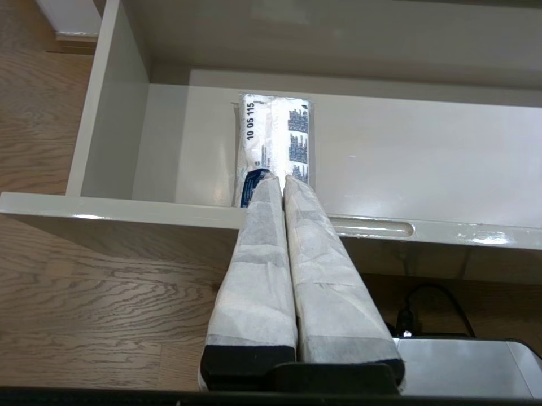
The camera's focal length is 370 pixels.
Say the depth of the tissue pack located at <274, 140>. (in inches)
20.1
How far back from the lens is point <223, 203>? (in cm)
52.3
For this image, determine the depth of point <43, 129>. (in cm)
97.7
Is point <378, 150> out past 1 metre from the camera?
no
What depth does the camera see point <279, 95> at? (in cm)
58.5
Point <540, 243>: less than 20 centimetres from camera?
no
